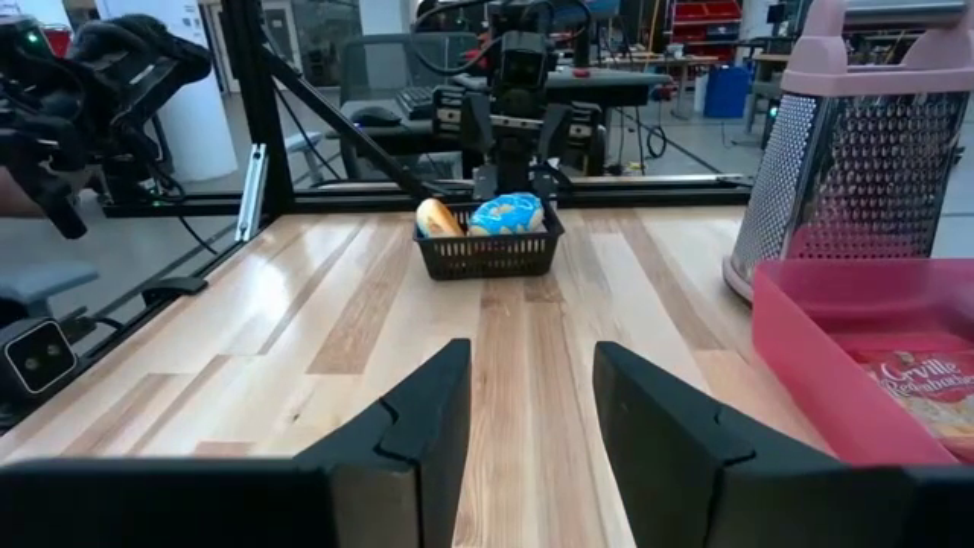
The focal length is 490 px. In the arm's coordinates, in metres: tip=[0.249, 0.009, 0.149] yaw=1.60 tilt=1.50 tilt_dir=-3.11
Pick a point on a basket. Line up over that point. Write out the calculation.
Basket: at (487, 242)
Spot straight below the gripper: below the picture
Error right in the picture ≈ -0.012 m
Error up in the picture ≈ 0.385 m
Picture right, in the arm's axes = (cos(yaw), sin(yaw)) = (cos(1.60), sin(1.60)) = (-0.029, 1.000)
Picture up, in the arm's axes = (-sin(yaw), cos(yaw)) = (-1.000, -0.029)
Move = error right × picture right + error up × picture up = -0.012 × (-0.029, 1.000) + 0.385 × (-1.000, -0.029) = (-0.385, -0.023) m
New position = tip + move = (0.249, 0.009) + (-0.385, -0.023) = (-0.136, -0.014) m
Distance to move = √((-0.385)² + (-0.023)²) = 0.386 m
Lined up before the move (within 0.02 m)? 0.386 ≥ 0.02, so no
